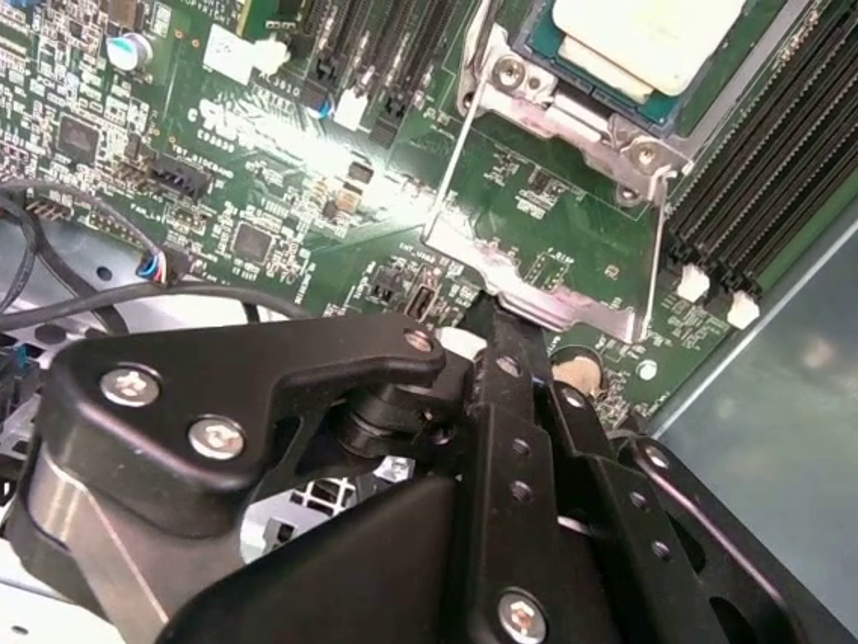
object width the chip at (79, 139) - 0.5 in.
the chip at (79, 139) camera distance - 7.2 in.
